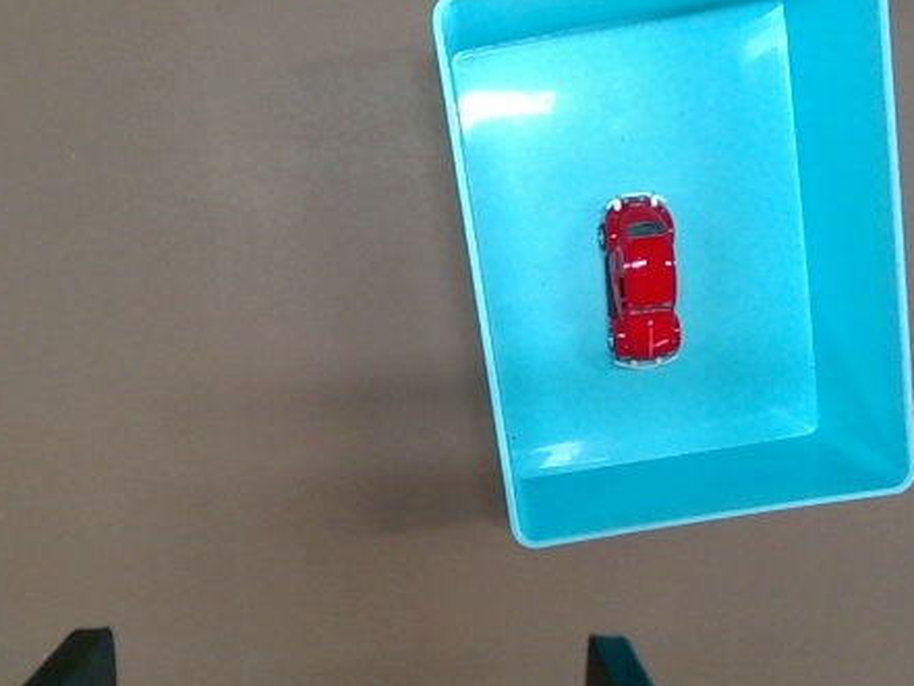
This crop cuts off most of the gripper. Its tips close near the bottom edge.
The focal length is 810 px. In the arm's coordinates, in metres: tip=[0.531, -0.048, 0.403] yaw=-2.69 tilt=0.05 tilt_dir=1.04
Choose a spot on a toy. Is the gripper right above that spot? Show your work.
Toy: at (643, 284)
Spot straight below the gripper: (412, 366)
Offset right in the picture ≈ 0.150 m
Offset up in the picture ≈ 0.059 m
Picture right, in the arm's axes = (cos(yaw), sin(yaw)) = (cos(-2.69), sin(-2.69)) = (-0.900, -0.436)
Picture up, in the arm's axes = (-sin(yaw), cos(yaw)) = (0.436, -0.900)
Move = offset right * picture right + offset up * picture up = 0.150 * (-0.900, -0.436) + 0.059 * (0.436, -0.900) = (-0.109, -0.118) m
New position = tip + move = (0.531, -0.048) + (-0.109, -0.118) = (0.422, -0.166) m
Distance to move = sqrt((-0.109)^2 + (-0.118)^2) = 0.161 m
Lined up (within 0.02 m)? 0.161 >= 0.02, so no
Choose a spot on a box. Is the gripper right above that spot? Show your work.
Box: at (483, 318)
Spot straight below the gripper: (412, 366)
Offset right in the picture ≈ 0.044 m
Offset up in the picture ≈ 0.042 m
Picture right, in the arm's axes = (cos(yaw), sin(yaw)) = (cos(-2.69), sin(-2.69)) = (-0.900, -0.436)
Picture up, in the arm's axes = (-sin(yaw), cos(yaw)) = (0.436, -0.900)
Move = offset right * picture right + offset up * picture up = 0.044 * (-0.900, -0.436) + 0.042 * (0.436, -0.900) = (-0.021, -0.057) m
New position = tip + move = (0.531, -0.048) + (-0.021, -0.057) = (0.510, -0.105) m
Distance to move = sqrt((-0.021)^2 + (-0.057)^2) = 0.061 m
Lined up (within 0.02 m)? 0.061 >= 0.02, so no
